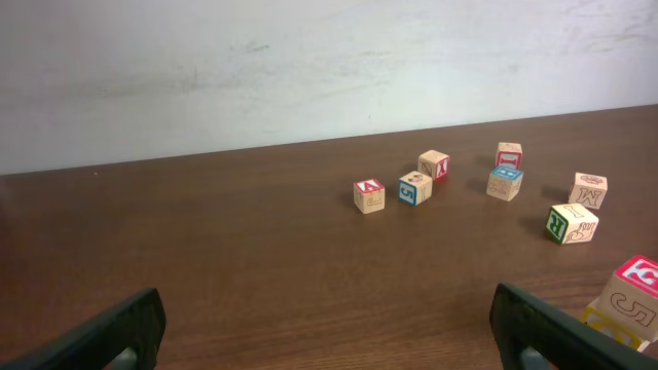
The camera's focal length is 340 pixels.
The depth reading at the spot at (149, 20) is 50.9 cm.
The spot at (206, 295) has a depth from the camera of 32.5 cm.
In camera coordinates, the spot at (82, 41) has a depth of 51.4 cm.
